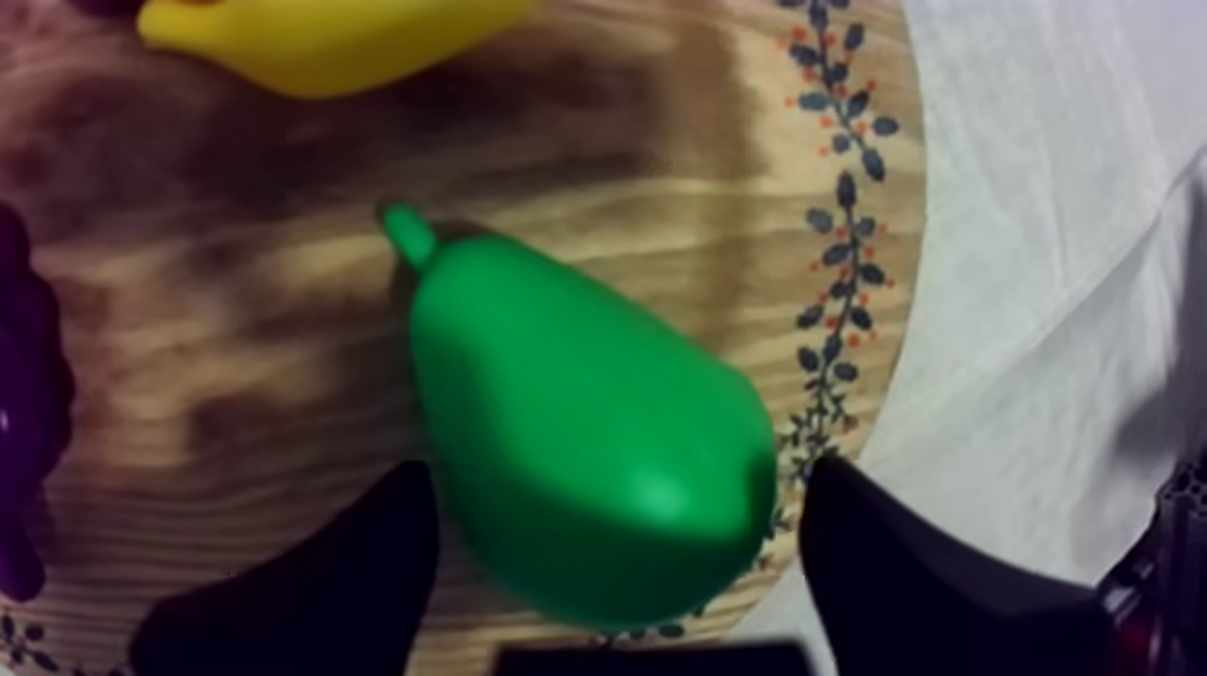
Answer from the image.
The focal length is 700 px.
farther item, the green pear vs the round wooden board: the round wooden board
the green pear width, estimated: 7.5 centimetres
the green pear at pixel (593, 450) ↔ the round wooden board at pixel (214, 360) distance: 9.7 centimetres
the banana depth from viewpoint: 10.8 centimetres
